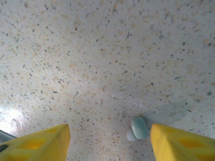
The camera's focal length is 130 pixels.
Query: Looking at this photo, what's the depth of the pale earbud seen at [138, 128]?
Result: 12.5 cm.
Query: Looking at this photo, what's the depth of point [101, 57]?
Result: 12.1 cm.
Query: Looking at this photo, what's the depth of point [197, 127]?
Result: 11.9 cm.
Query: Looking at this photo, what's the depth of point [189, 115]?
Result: 11.7 cm.
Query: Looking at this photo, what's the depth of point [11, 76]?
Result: 15.4 cm.
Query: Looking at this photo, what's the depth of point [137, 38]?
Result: 10.8 cm.
